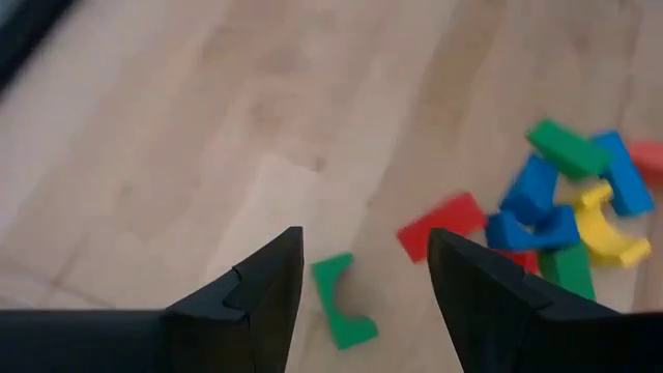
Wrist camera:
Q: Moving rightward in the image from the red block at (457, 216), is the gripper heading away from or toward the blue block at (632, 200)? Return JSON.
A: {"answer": "toward"}
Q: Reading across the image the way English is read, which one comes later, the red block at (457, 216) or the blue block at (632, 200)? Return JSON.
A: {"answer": "the blue block"}
